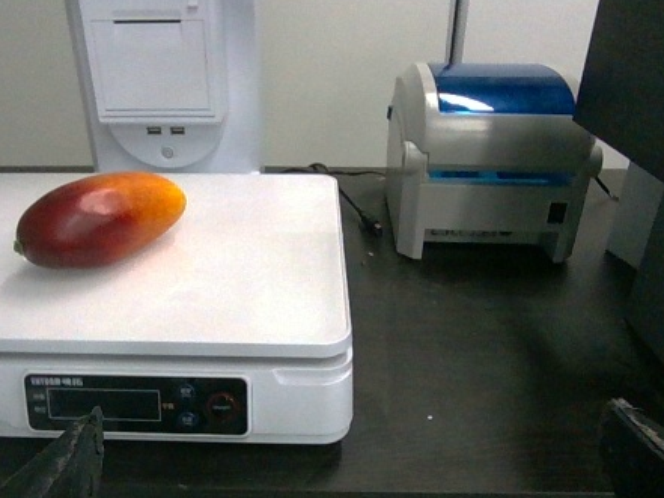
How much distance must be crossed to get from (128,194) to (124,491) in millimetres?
189

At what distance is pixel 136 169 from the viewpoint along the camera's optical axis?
0.650 m

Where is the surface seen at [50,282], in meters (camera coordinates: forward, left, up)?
(0.389, 0.187, -0.022)

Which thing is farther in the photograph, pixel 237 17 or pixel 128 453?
pixel 237 17

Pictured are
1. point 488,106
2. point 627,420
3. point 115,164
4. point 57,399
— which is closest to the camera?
point 627,420

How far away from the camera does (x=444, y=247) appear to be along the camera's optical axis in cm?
64.5

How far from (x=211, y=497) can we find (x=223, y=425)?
0.047 meters

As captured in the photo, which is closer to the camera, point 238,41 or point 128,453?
point 128,453

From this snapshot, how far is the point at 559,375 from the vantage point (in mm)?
462

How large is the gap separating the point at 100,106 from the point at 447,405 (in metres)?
0.430

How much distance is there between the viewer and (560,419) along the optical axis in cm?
42.0

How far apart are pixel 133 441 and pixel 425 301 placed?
286 mm

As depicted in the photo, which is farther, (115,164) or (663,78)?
(115,164)

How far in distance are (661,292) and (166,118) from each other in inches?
18.18

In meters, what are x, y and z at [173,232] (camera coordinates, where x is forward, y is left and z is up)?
(0.465, 0.123, 0.013)

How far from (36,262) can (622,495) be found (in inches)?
14.50

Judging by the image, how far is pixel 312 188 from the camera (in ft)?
1.821

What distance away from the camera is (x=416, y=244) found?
2.006 ft

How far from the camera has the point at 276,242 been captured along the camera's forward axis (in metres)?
0.454

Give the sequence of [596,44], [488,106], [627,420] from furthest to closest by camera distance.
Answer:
[488,106] > [596,44] > [627,420]

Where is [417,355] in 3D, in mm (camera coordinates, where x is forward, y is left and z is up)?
(476, -67, -84)

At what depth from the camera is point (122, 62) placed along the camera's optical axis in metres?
0.573

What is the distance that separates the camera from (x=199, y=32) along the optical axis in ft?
1.853
